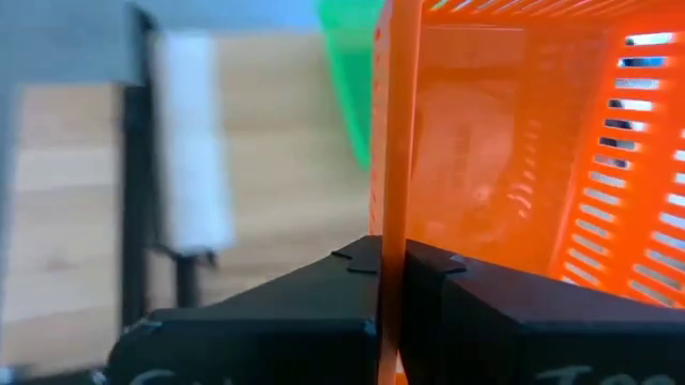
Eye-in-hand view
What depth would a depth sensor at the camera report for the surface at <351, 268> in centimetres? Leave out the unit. 6.6
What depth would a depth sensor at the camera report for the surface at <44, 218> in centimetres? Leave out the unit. 38.4
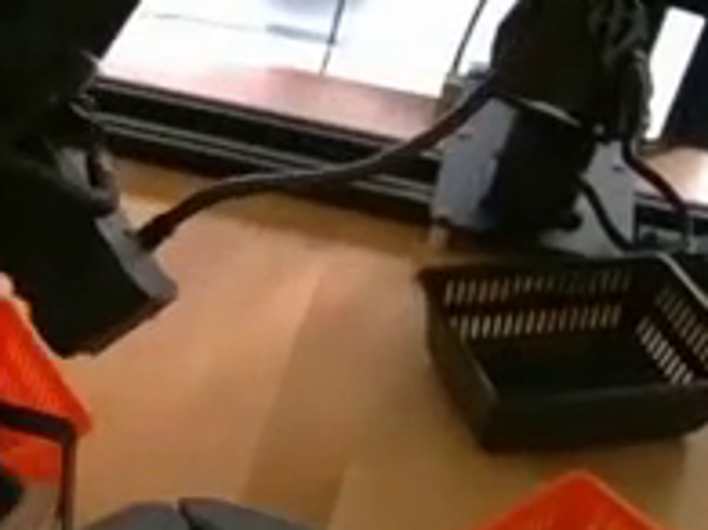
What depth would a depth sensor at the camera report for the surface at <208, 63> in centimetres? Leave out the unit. 98.1
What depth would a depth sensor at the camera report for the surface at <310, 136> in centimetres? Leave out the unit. 90.3
